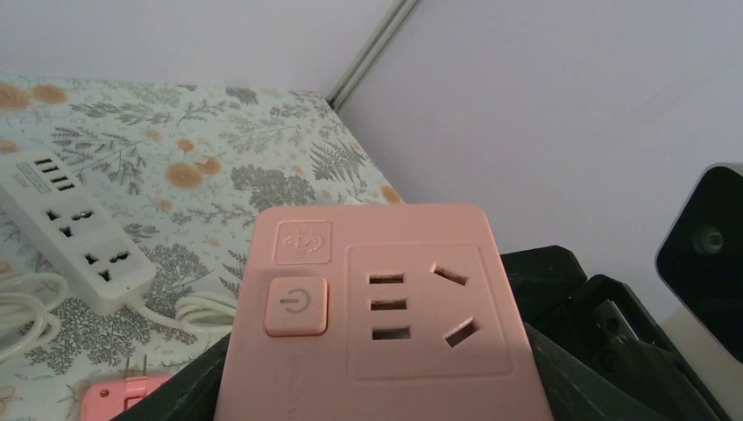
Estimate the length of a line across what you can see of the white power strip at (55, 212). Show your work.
Real size ~ 16.2 cm
Endpoints: (5, 155), (132, 298)
Apparent size = sqrt((132 - 5)**2 + (298 - 155)**2) = 191 px
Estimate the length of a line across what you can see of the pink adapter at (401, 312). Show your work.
Real size ~ 6.0 cm
Endpoints: (237, 312), (518, 312)
Apparent size = 518 - 237 = 281 px
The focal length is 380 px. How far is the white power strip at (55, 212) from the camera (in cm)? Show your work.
Distance from the camera = focal length * real size / apparent size = 380 * 16.2 / 191 = 32.2 cm
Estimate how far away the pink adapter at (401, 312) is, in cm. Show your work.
Distance from the camera = focal length * real size / apparent size = 380 * 6.0 / 281 = 8.1 cm
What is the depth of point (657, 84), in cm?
52.3
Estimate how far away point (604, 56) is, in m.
0.551
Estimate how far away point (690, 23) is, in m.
0.492
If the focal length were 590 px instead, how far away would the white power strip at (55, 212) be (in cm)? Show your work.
Distance from the camera = focal length * real size / apparent size = 590 * 16.2 / 191 = 50.0 cm
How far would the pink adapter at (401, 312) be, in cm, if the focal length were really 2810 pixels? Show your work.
Distance from the camera = focal length * real size / apparent size = 2810 * 6.0 / 281 = 60.0 cm
